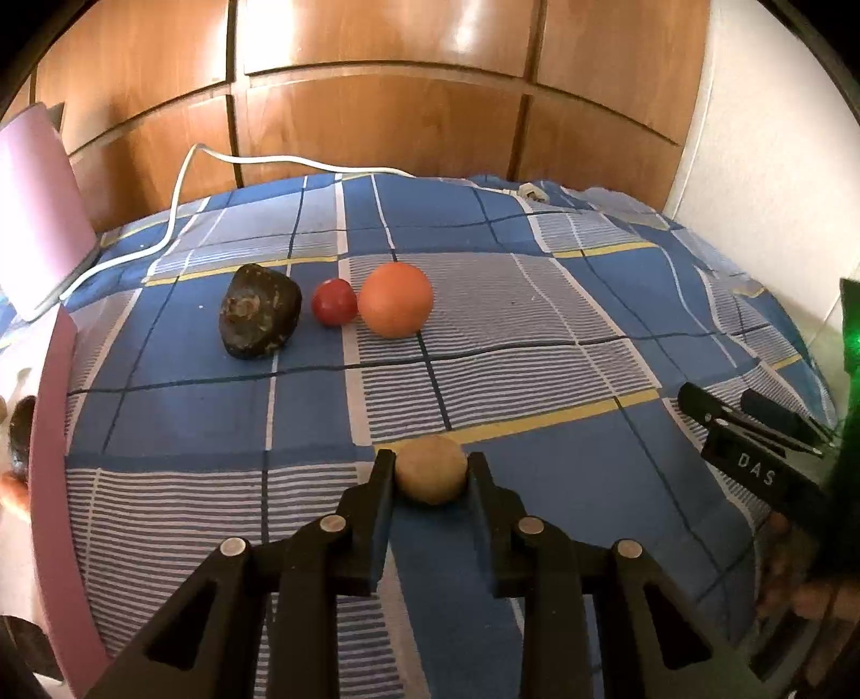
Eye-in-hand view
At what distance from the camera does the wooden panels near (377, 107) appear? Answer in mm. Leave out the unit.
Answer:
309
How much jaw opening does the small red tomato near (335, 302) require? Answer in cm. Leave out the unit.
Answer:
2.4
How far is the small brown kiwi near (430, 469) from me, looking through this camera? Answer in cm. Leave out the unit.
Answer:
10.4
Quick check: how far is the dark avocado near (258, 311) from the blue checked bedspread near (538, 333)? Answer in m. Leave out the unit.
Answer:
0.153
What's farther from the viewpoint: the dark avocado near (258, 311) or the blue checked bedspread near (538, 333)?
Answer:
blue checked bedspread
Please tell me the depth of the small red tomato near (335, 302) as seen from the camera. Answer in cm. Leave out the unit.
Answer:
15.9
